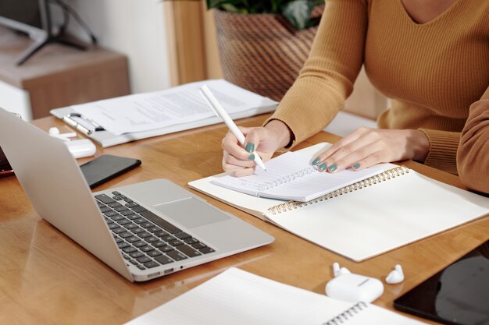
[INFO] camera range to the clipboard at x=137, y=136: 1.57 m
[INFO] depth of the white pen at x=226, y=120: 1.43 m
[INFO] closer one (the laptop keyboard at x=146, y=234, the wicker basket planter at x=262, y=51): the laptop keyboard
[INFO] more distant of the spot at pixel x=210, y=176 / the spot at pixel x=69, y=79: the spot at pixel x=69, y=79
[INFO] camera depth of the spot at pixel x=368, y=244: 1.24 m
